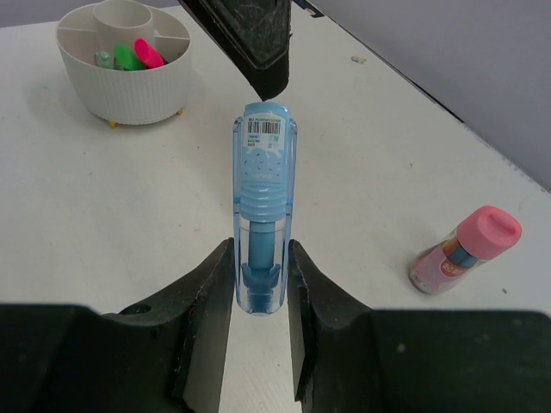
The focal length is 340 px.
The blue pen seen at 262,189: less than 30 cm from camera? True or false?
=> true
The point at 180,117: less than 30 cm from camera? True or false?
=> false
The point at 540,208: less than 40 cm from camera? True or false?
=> false
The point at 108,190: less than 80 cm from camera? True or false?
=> true
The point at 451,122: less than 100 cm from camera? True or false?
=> true
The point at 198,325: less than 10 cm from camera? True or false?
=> true
